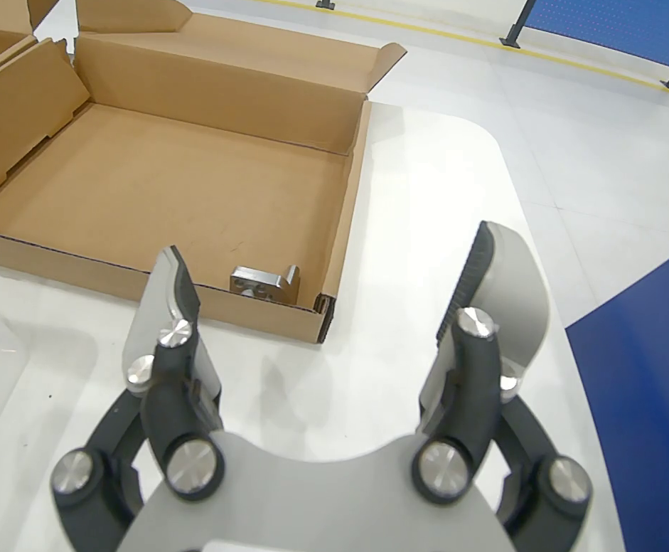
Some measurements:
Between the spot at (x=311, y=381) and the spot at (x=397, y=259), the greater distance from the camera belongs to the spot at (x=397, y=259).
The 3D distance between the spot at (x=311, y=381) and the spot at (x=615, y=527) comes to 21 centimetres.
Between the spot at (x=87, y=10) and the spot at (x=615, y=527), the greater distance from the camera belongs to the spot at (x=87, y=10).
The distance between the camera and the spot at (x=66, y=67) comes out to 31 centimetres.
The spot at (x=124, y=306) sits 25 centimetres from the camera.
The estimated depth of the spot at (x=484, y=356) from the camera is 8 centimetres.
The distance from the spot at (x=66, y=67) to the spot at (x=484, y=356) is 48 centimetres.
